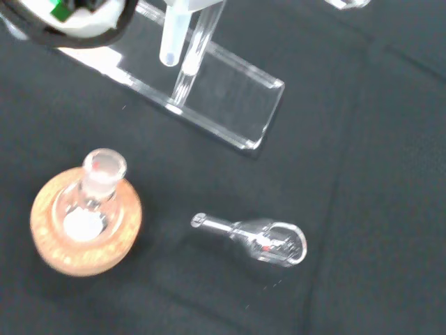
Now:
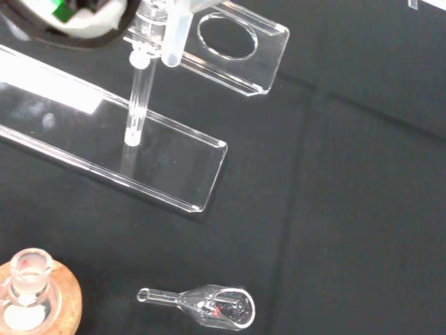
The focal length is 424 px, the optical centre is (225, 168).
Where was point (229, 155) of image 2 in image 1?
[285, 96]
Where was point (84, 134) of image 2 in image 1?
[141, 58]
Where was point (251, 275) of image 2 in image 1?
[301, 215]
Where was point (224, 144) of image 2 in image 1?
[281, 84]
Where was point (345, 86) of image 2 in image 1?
[402, 41]
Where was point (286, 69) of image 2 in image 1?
[344, 17]
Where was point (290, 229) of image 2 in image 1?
[342, 177]
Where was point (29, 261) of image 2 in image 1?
[100, 164]
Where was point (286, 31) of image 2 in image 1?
out of view
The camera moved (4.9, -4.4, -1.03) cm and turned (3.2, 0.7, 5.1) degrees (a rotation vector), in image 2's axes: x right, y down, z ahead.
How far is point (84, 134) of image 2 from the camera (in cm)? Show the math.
In image 1: (141, 58)
Lens distortion: small
Without the rotation = (141, 58) rotated by (-3.2, -0.7, -5.1) degrees = (128, 91)
Disparity in x = 128 − 84 = 44 px
Pixels from centre = 128 − 225 = -97 px
Depth = (focal length × move right − pixels from centre × move ahead) ÷ disparity = (424 × 4.9 − (-97) × (-1.03)) ÷ 44 = (2077.6 − 99.91) ÷ 44 = 1977.69 ÷ 44 = 44.9 cm
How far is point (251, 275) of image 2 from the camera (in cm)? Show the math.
In image 1: (301, 215)
Lens distortion: small
Without the rotation = (301, 215) rotated by (-3.2, -0.7, -5.1) degrees = (301, 232)
Disparity in x = 301 − 251 = 50 px
Pixels from centre = 301 − 225 = 76 px
Depth = (focal length × move right − pixels from centre × move ahead) ÷ disparity = (424 × 4.9 − 76 × (-1.03)) ÷ 50 = (2077.6 − (-78.28)) ÷ 50 = 2155.88 ÷ 50 = 43.1 cm
